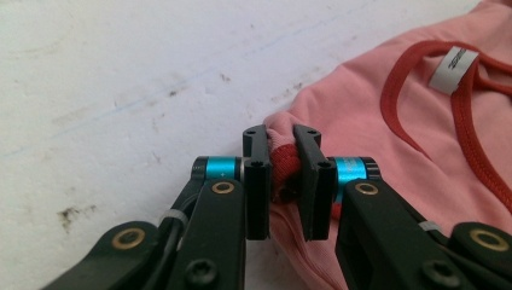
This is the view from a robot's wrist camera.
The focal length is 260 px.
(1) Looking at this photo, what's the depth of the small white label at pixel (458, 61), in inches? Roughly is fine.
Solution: 6
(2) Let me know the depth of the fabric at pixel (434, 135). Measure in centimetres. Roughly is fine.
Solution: 15
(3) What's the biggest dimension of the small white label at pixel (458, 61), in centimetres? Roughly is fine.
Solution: 3
